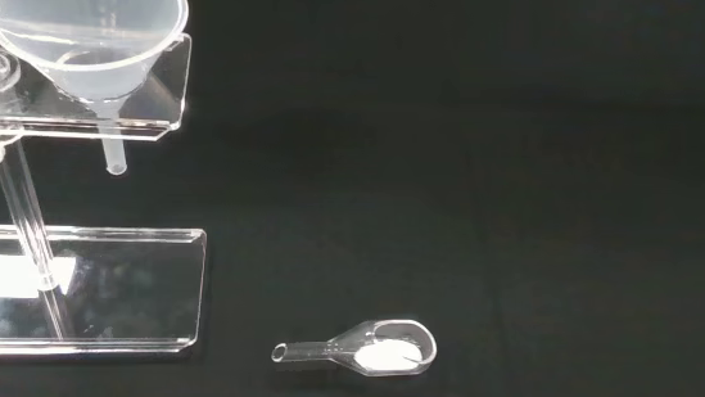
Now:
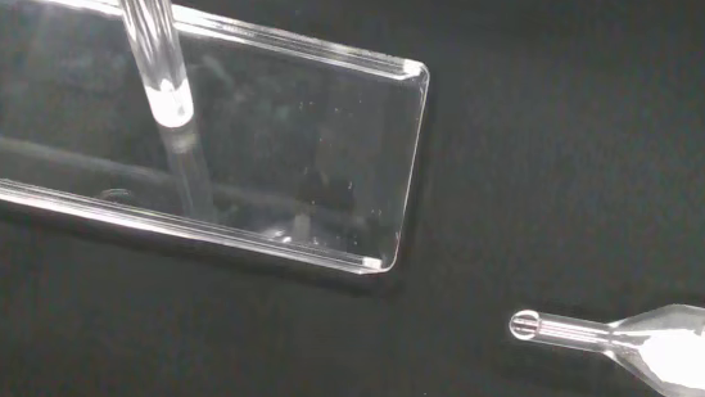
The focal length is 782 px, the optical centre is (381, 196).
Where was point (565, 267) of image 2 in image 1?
[304, 322]
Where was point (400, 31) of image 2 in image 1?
[186, 215]
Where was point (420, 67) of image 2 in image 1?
[201, 231]
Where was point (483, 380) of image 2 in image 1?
[260, 393]
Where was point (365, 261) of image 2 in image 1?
[178, 340]
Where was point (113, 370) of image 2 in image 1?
out of view
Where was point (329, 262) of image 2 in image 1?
[156, 348]
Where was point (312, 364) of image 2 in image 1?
out of view
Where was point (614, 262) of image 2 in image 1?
[333, 314]
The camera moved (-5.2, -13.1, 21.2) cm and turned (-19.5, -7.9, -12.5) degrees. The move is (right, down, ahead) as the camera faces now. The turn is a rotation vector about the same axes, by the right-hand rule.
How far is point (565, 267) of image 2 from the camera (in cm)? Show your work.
Match in image 1: (304, 322)
Lens distortion: small
Corrected for the turn = (304, 322) rotated by (19.5, 7.9, 12.5) degrees = (416, 47)
Parallax in y = 47 - 267 = -220 px
Pixels from centre = 47 - 196 = -149 px
Depth = (focal length × move down - pixels from centre × move ahead) / parallax = (782 × (-13.1) - (-149) × 21.2) / (-220) = (-10244.2 - (-3158.8)) / (-220) = -7085.4 / (-220) = 32.2 cm
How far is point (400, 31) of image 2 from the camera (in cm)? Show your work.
Match in image 1: (186, 215)
Lens distortion: small
Corrected for the turn = (186, 215) rotated by (19.5, 7.9, 12.5) degrees = (320, -88)
Parallax in y = -88 - 31 = -119 px
Pixels from centre = -88 - 196 = -284 px
Depth = (focal length × move down - pixels from centre × move ahead) / parallax = (782 × (-13.1) - (-284) × 21.2) / (-119) = (-10244.2 - (-6020.8)) / (-119) = -4223.4 / (-119) = 35.5 cm
